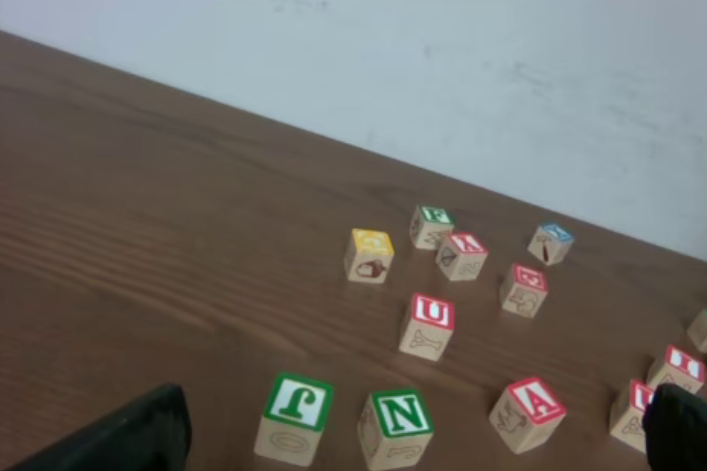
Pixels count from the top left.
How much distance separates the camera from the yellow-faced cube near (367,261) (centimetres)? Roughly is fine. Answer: 39
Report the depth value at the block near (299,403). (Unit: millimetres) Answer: 251
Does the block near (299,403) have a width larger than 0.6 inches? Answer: Yes
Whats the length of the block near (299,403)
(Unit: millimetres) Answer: 43
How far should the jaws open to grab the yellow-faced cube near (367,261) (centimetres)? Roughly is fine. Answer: 4
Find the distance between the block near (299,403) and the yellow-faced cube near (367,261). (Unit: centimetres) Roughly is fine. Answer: 15
